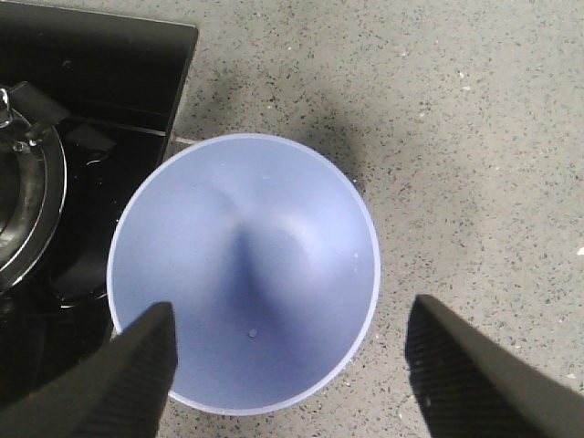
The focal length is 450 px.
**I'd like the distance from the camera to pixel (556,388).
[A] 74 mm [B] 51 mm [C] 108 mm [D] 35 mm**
[A] 74 mm

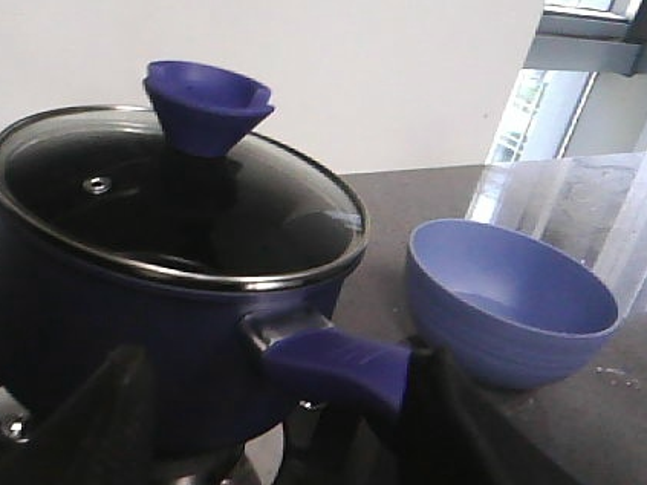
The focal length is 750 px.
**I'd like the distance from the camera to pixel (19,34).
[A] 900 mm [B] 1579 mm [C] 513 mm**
[C] 513 mm

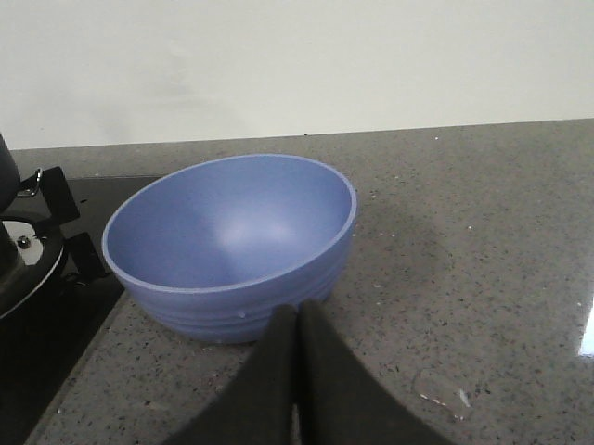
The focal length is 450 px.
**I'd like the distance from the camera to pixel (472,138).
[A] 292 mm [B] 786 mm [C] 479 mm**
[C] 479 mm

